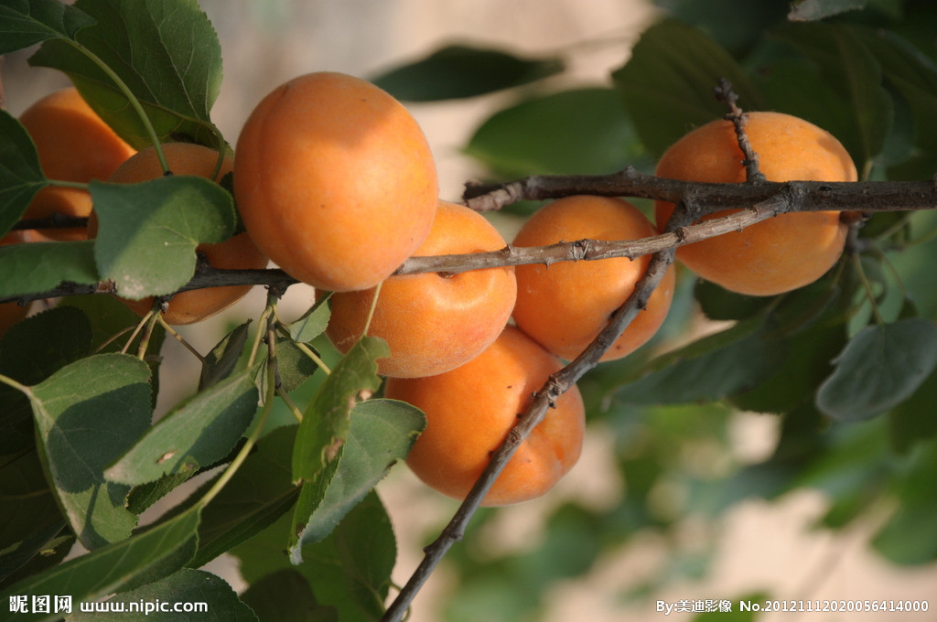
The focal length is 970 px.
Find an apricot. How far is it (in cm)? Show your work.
Pixel: (334, 181)
Edges: (293, 80), (379, 282)
Apparent size = √((379 − 293)² + (282 − 80)²) = 220 px
Real size ≈ 4.8 cm
Depth = focal length × real size / apparent size = 970 × 4.8 / 220 = 21.2 cm
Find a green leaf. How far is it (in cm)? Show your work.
Pixel: (91, 438)
Edges: (88, 547), (93, 356)
Apparent size = √((93 − 88)² + (547 − 356)²) = 191 px
Real size ≈ 4.3 cm
Depth = focal length × real size / apparent size = 970 × 4.3 / 191 = 21.8 cm
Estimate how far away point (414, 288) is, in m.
0.24
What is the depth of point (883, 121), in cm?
30.1
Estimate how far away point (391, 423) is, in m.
0.24
